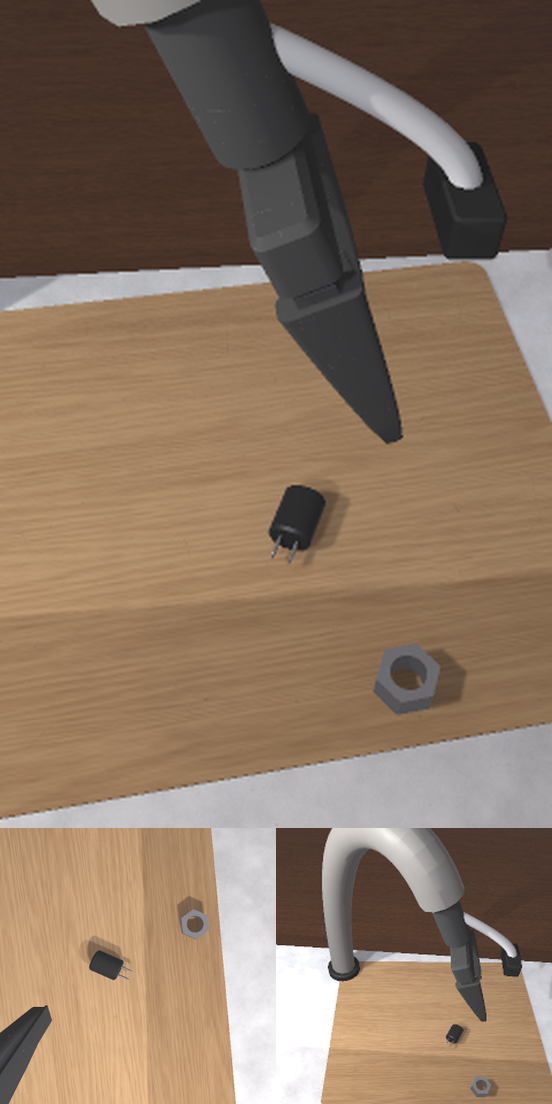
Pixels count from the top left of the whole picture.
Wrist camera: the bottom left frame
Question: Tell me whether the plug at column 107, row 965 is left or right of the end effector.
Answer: Left.

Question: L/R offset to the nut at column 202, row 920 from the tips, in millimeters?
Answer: 51 mm to the right.

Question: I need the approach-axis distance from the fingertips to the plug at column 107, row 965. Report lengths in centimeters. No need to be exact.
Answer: 22 cm.

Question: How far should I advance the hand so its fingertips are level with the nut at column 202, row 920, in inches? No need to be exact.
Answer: 10 in.

